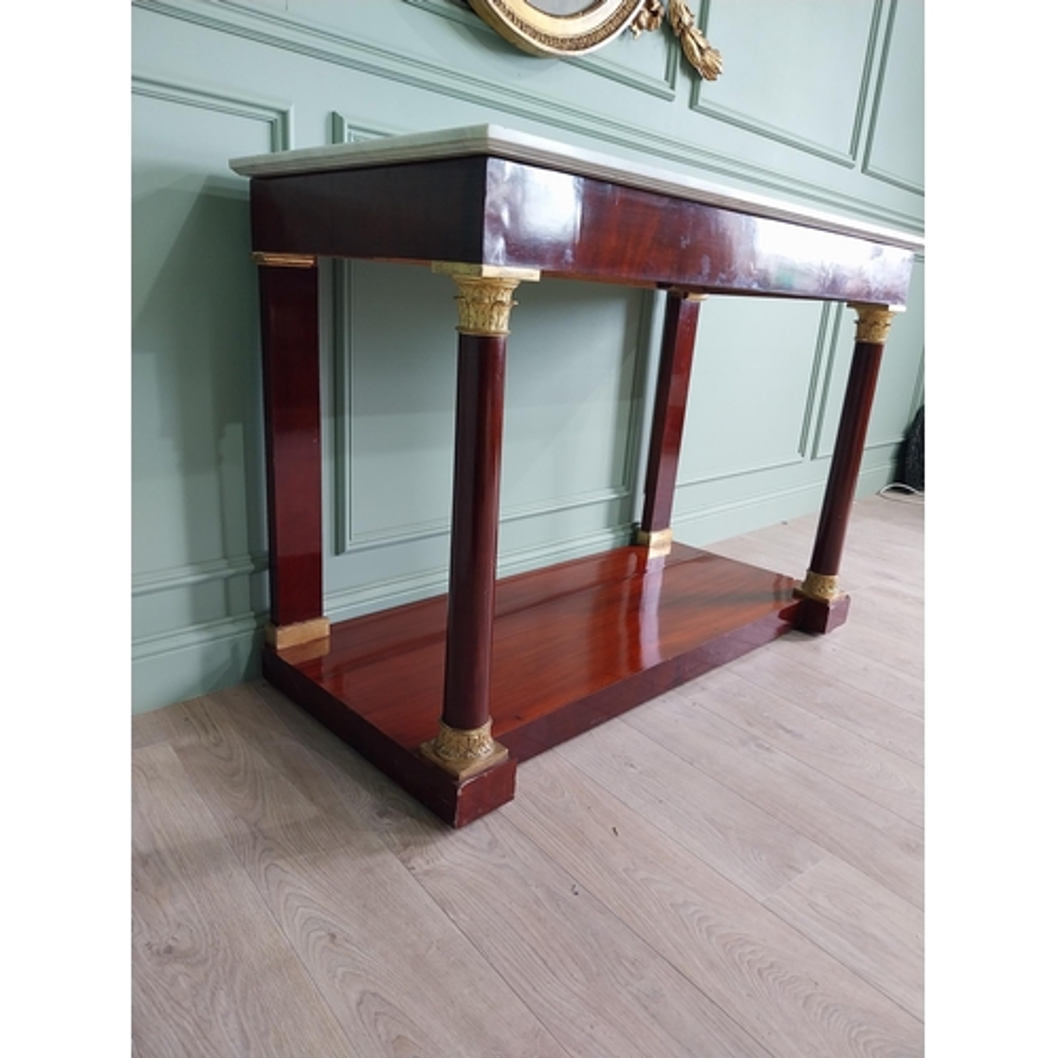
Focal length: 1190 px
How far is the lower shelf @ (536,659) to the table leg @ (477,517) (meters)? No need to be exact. 0.48 meters or so.
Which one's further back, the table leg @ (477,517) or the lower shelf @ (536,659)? The lower shelf lies farther out.
